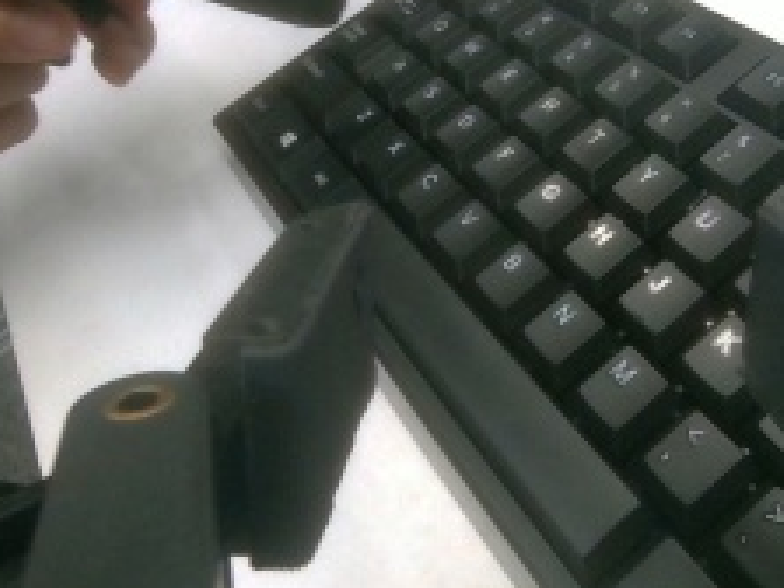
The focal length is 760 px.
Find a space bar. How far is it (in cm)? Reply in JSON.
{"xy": [579, 502], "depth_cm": 13.9}
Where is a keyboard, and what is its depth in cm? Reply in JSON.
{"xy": [572, 127], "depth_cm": 19.7}
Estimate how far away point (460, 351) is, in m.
0.167
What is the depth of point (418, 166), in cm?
20.6
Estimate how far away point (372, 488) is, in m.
0.173
